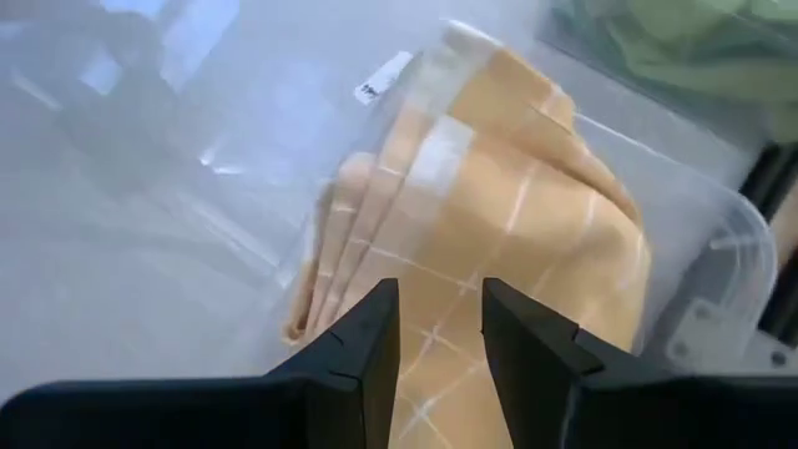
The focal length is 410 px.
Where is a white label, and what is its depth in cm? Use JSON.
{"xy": [380, 80], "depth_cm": 35.8}
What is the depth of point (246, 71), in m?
0.371
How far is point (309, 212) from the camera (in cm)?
35.0
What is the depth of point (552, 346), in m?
0.068
